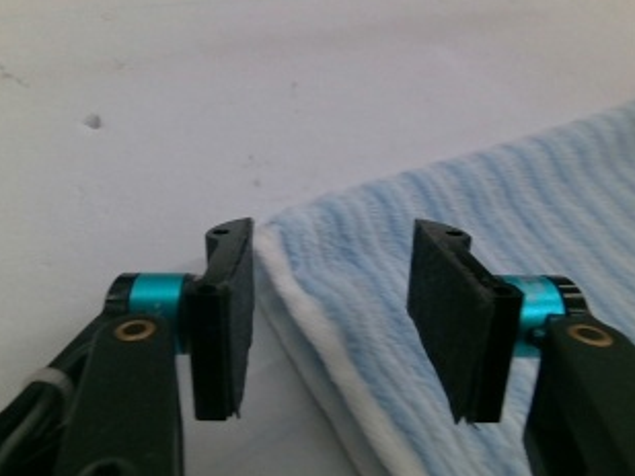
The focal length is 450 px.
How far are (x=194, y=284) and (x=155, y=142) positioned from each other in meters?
0.092

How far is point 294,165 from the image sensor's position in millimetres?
163

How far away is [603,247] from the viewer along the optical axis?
0.186 metres

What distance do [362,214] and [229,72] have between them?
0.088 metres

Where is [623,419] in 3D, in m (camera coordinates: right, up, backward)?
(0.037, -0.022, -0.056)

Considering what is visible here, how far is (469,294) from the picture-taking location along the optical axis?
0.261 ft

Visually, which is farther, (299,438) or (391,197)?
(391,197)

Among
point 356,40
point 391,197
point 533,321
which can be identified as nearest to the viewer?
point 533,321

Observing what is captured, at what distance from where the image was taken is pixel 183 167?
0.480 ft

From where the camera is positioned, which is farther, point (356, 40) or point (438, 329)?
point (356, 40)

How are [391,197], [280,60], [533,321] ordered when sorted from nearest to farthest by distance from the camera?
[533,321], [391,197], [280,60]

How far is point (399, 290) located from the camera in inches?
5.15

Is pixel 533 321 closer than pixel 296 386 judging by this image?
Yes

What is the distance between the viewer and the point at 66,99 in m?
0.148

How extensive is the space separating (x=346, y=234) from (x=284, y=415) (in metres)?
0.057

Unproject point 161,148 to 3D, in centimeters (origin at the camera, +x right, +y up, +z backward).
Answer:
(-5.3, 3.0, -14.8)

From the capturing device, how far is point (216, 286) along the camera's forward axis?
0.071m

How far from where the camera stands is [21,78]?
0.147 meters

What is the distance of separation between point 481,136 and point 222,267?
17.0cm

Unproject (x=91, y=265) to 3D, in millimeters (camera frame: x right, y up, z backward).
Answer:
(-61, -8, -117)

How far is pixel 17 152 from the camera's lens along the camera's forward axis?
0.426 ft

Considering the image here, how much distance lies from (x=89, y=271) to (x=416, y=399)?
0.095 m

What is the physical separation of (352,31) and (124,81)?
4.89 inches
